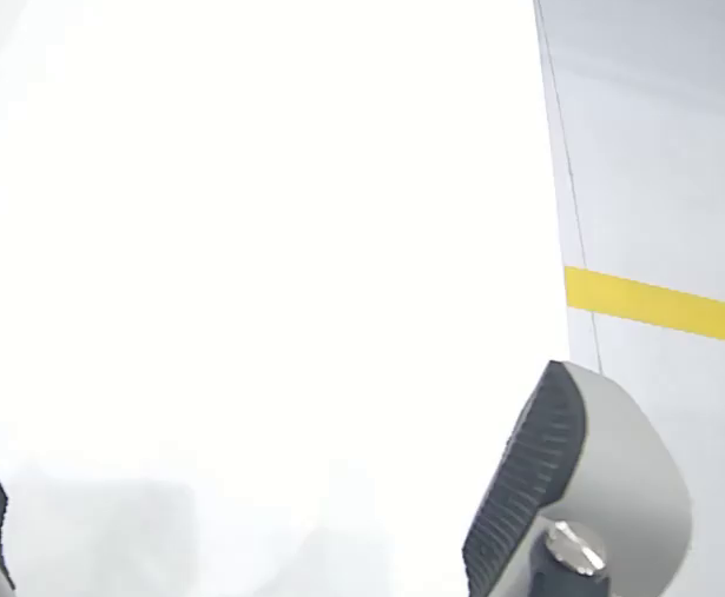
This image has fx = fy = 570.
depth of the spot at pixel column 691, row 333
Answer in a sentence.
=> The spot at pixel column 691, row 333 is at a depth of 47.9 in.
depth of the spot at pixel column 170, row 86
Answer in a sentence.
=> The spot at pixel column 170, row 86 is at a depth of 10.9 in.
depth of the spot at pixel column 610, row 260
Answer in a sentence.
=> The spot at pixel column 610, row 260 is at a depth of 49.2 in.
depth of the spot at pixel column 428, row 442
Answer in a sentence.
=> The spot at pixel column 428, row 442 is at a depth of 8.6 in.
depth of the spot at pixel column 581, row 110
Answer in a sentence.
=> The spot at pixel column 581, row 110 is at a depth of 58.6 in.
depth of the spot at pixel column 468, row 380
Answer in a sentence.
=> The spot at pixel column 468, row 380 is at a depth of 9.4 in.
